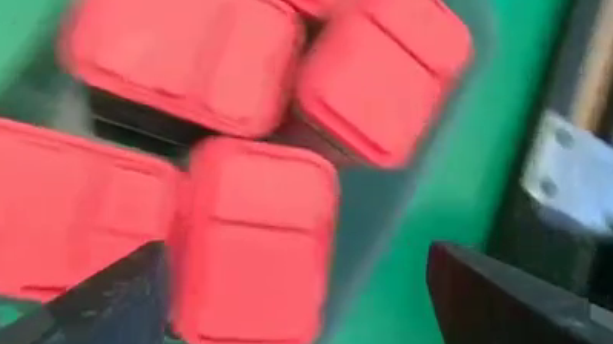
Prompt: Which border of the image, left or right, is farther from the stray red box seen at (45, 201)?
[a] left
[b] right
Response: [b] right

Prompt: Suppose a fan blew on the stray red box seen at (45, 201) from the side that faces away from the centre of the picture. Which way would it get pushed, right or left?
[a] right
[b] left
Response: [a] right

